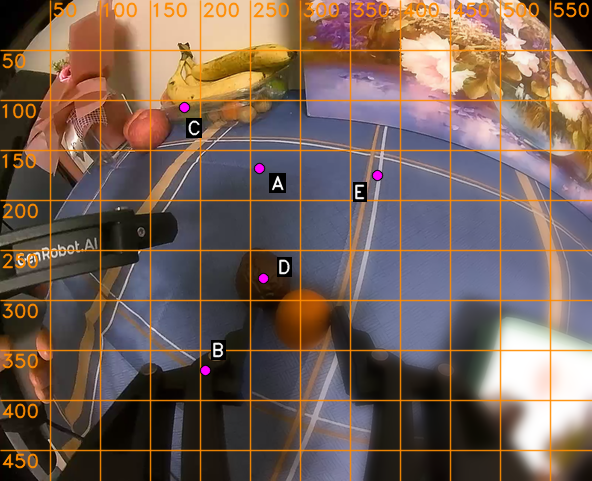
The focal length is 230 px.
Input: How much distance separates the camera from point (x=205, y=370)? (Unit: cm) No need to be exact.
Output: 7
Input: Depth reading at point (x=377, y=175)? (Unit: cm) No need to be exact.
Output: 19
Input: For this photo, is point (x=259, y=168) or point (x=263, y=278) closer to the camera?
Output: point (x=263, y=278)
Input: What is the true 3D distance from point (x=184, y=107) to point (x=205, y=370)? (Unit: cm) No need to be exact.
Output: 34
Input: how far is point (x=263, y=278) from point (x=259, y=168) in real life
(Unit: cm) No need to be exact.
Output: 13
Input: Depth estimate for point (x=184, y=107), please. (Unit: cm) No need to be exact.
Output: 25
